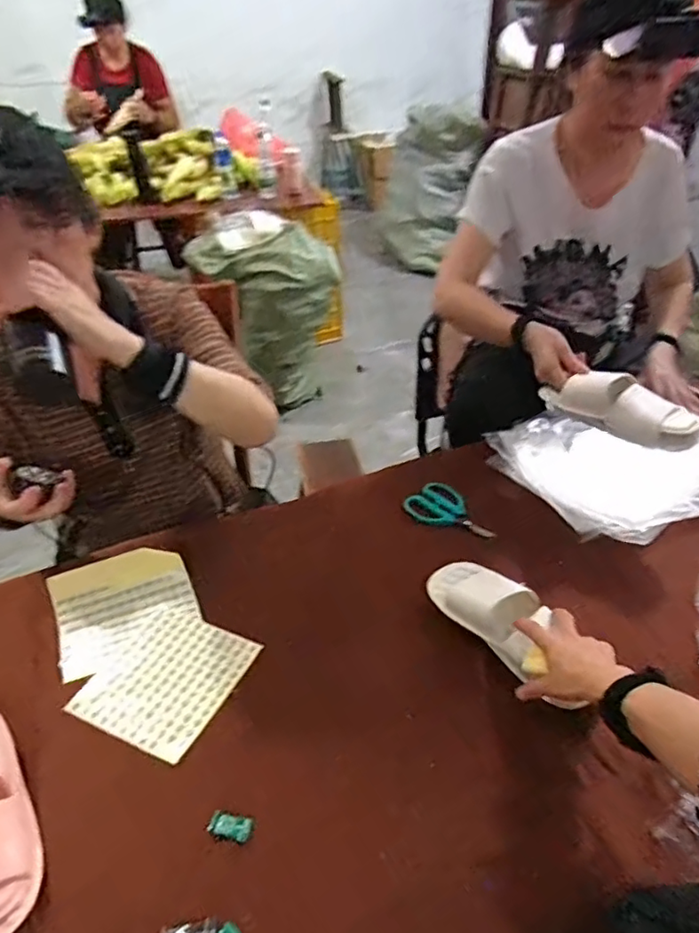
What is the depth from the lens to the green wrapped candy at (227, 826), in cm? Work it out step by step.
Opposite edges: (208, 823), (253, 832)
Actual size across the view ~ 4.7 cm
Apparent size = sqrt((253 - 208)**2 + (832 - 823)**2) = 46 px
Focal length ~ 600 px
Depth = focal length * actual size / apparent size = 600 * 4.7 / 46 = 61.3 cm
